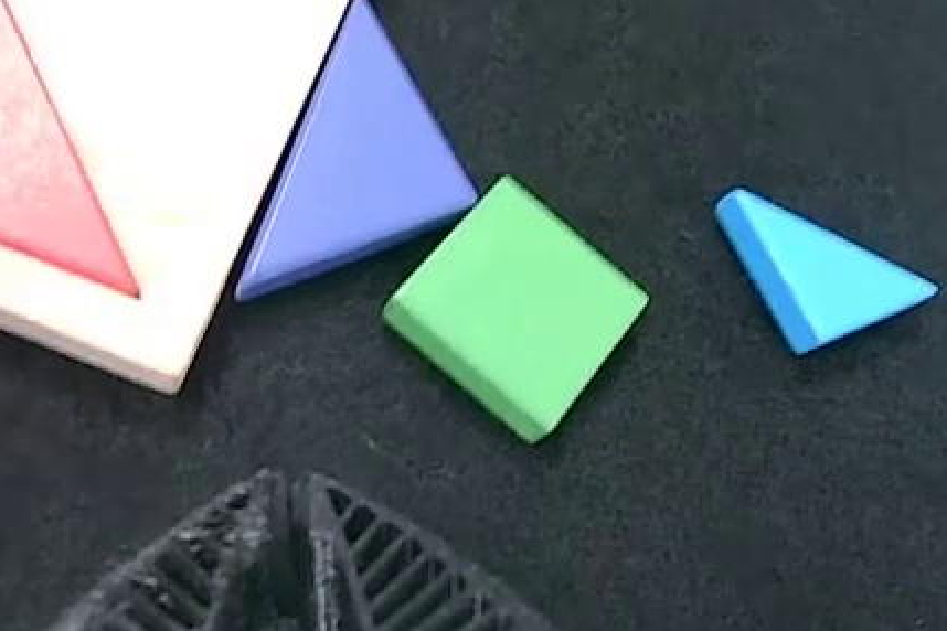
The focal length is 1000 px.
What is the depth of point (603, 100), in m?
0.205
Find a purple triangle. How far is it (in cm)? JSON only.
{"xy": [349, 164], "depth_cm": 17.6}
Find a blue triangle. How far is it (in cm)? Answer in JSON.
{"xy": [813, 268], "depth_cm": 19.6}
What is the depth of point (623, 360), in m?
0.186
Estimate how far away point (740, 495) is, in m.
0.184
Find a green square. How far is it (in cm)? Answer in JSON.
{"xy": [517, 305], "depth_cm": 17.5}
